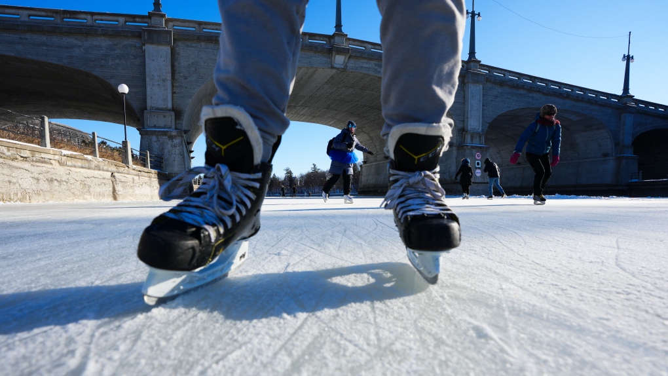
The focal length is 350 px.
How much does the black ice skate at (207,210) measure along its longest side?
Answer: 28.9 centimeters
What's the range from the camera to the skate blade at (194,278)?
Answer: 46.0 centimeters
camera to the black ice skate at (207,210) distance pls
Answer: 47.5 centimeters
